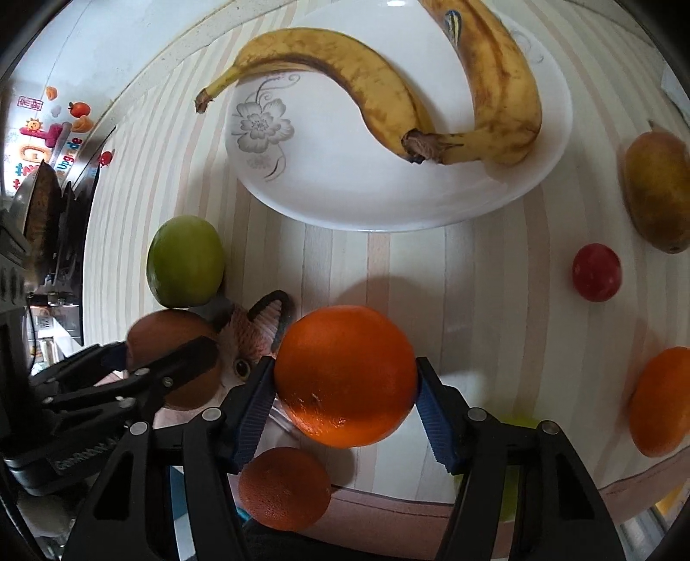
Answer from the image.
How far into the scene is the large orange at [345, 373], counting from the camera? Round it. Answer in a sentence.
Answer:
The scene depth at the large orange at [345, 373] is 9 cm.
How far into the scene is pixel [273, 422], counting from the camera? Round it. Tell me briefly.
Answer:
The scene depth at pixel [273, 422] is 16 cm.
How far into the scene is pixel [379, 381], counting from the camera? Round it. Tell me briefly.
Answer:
The scene depth at pixel [379, 381] is 9 cm.
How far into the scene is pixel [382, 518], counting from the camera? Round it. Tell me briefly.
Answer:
The scene depth at pixel [382, 518] is 13 cm.
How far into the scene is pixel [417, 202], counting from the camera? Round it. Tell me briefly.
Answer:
The scene depth at pixel [417, 202] is 11 cm.
